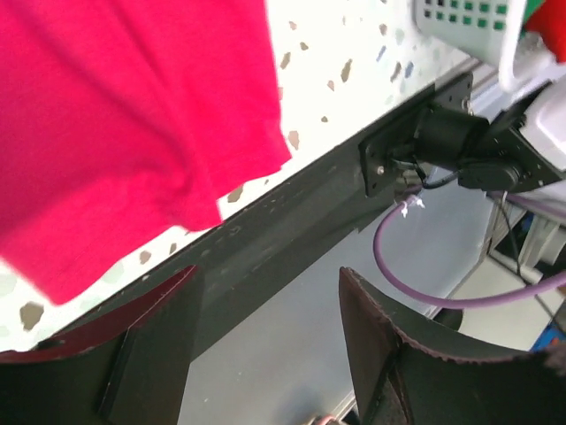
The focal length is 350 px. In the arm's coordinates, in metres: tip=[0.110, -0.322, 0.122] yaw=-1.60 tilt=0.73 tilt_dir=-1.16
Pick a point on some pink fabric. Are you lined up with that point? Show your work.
Pink fabric: at (140, 112)
Going straight down, the gripper lands at: (189, 202)
Offset right in the picture ≈ -0.011 m
Offset up in the picture ≈ 0.051 m
Picture right, in the arm's axes = (cos(yaw), sin(yaw)) = (cos(-1.60), sin(-1.60)) = (-0.029, -1.000)
Picture up, in the arm's axes = (-sin(yaw), cos(yaw)) = (1.000, -0.029)
Move = offset right * picture right + offset up * picture up = -0.011 * (-0.029, -1.000) + 0.051 * (1.000, -0.029) = (0.051, 0.010) m
Target = tip + move = (0.110, -0.322) + (0.051, 0.010) = (0.161, -0.312) m
Length of the move = sqrt(0.051^2 + 0.010^2) = 0.052 m
Lined up (within 0.02 m)? 0.052 >= 0.02, so no
